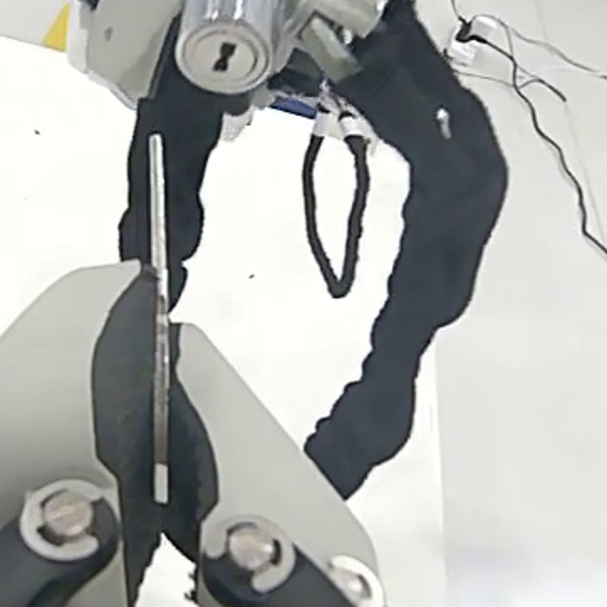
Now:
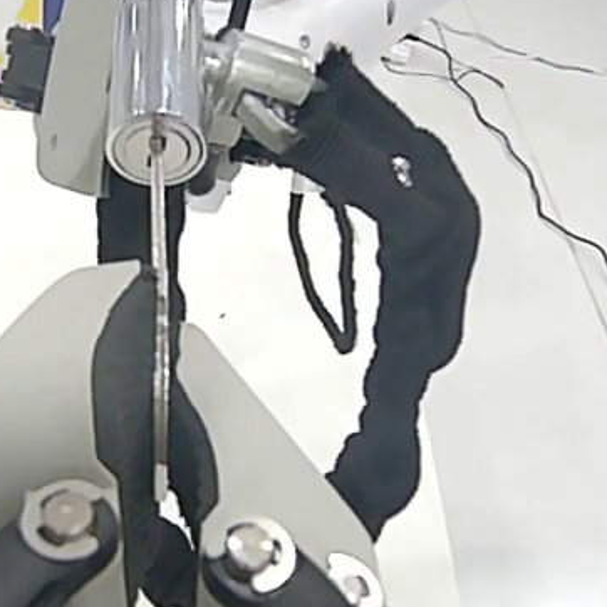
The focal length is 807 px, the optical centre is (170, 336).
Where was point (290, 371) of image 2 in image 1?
[311, 336]
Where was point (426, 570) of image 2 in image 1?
[408, 535]
